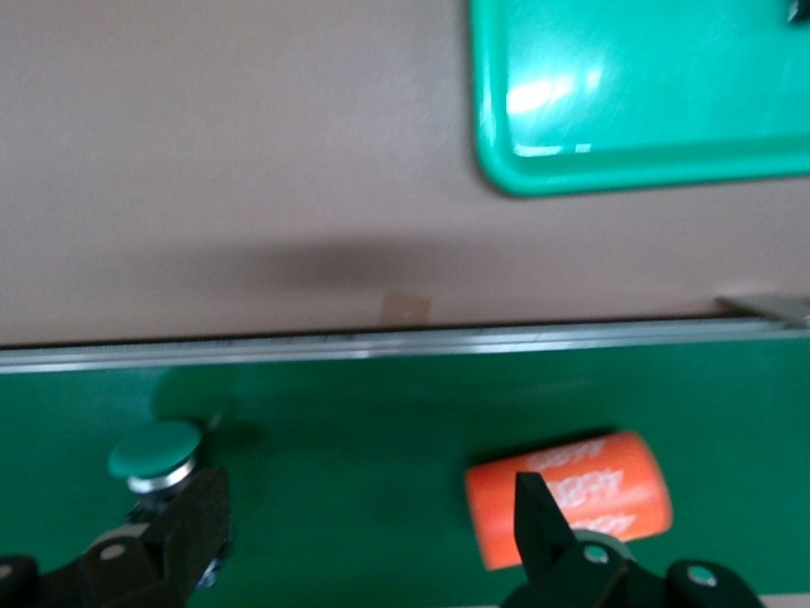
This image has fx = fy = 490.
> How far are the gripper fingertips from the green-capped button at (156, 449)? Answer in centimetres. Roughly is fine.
Looks like 12cm.
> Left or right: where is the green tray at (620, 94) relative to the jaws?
Easy: right.
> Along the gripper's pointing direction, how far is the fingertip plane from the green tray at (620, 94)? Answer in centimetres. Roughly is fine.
12cm in the pointing direction.
